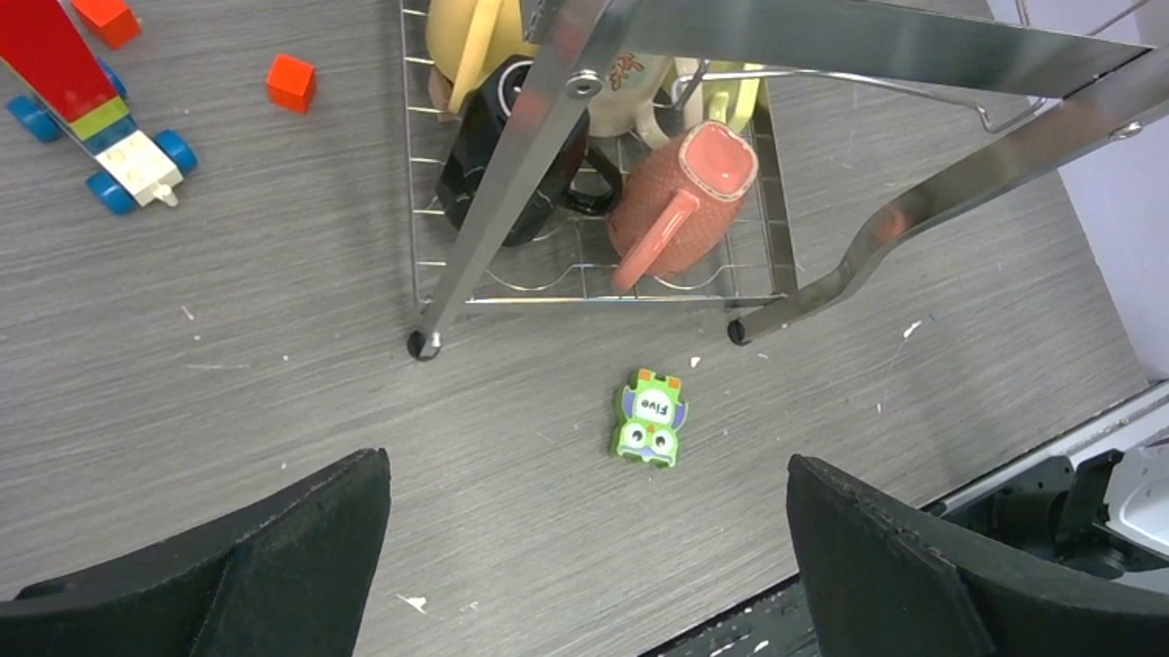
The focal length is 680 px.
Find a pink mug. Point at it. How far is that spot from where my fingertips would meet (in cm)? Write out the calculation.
Where the fingertips would meet: pixel (586, 460), depth ≈ 14.9 cm
Pink mug: pixel (682, 195), depth ≈ 41.5 cm
Forward = object depth − fingertip depth = 41.5 − 14.9 = 26.6 cm
Right of the fingertips ≈ 5.5 cm
Down from the fingertips ≈ -13.1 cm
Straight-line distance = √(forward² + right² + down²) = √(26.6² + 5.5² + (-13.1)²) = 30.2 cm
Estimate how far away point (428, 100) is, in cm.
52.4
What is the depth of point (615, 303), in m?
0.543
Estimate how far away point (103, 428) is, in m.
0.419
